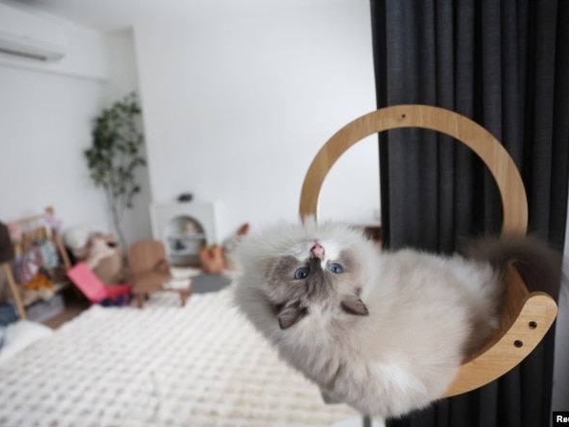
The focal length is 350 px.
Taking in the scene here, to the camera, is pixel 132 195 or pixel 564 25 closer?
pixel 564 25

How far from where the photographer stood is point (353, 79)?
8.35ft

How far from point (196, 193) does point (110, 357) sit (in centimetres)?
167

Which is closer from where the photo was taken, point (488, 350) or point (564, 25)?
point (488, 350)

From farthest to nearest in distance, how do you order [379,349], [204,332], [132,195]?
1. [132,195]
2. [204,332]
3. [379,349]

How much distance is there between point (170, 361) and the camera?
180cm

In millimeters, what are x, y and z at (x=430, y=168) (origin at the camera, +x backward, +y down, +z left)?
(-789, -100, -325)

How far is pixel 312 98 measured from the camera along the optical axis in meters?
2.75

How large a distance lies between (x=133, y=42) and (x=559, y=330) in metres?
3.60

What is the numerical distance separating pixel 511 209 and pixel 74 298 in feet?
9.79

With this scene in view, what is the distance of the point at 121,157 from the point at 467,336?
3449 mm

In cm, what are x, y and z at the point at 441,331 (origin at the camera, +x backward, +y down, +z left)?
(-52, 17, -23)

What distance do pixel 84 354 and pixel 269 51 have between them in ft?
7.94

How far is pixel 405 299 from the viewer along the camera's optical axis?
0.55m

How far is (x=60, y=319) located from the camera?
7.87 feet

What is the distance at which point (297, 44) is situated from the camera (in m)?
2.69

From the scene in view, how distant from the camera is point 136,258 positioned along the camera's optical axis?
259 centimetres

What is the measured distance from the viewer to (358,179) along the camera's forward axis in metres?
2.47

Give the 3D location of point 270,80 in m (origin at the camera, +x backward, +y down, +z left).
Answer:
(-2.85, -1.07, 0.11)

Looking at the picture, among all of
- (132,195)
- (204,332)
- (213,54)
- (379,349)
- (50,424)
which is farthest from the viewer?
(132,195)

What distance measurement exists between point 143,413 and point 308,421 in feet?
2.25

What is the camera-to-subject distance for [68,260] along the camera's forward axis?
2.67 m

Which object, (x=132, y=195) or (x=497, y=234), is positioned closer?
(x=497, y=234)
